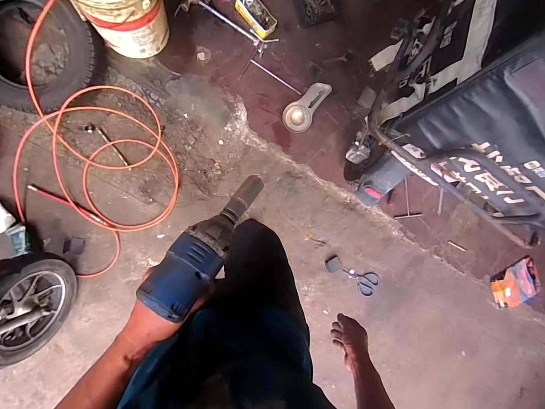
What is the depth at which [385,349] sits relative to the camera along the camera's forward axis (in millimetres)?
1402

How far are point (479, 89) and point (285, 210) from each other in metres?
0.943

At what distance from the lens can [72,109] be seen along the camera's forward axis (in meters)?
1.079

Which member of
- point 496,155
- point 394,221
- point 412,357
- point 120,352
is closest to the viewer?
point 120,352

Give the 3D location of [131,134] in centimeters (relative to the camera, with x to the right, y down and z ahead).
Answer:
(-63.3, -31.8, 115.8)

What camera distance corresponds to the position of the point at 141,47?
1028 mm

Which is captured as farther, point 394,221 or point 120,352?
point 394,221

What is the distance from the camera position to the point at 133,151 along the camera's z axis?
117.2 centimetres

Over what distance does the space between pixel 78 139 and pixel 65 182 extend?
0.197 metres

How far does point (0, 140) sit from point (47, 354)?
958mm

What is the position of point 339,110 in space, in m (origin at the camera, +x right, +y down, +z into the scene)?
(0.326, -0.460, 1.235)

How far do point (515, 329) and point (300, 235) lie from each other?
1.320 metres

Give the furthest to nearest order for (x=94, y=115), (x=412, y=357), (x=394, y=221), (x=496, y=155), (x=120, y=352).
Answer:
1. (x=412, y=357)
2. (x=394, y=221)
3. (x=94, y=115)
4. (x=496, y=155)
5. (x=120, y=352)

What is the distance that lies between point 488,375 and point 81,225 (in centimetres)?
228.2

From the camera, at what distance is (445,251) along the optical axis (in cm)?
131.1

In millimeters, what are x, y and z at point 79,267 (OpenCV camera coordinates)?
(-855, 280, 1150)

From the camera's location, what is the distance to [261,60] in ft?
3.898

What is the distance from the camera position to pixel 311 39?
1.249 meters

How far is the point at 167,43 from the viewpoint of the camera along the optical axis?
3.626 ft

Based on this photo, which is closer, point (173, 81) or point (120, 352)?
point (120, 352)

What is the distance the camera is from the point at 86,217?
1.139 meters

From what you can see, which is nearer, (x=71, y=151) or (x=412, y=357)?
(x=71, y=151)

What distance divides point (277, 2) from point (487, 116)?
3.809ft
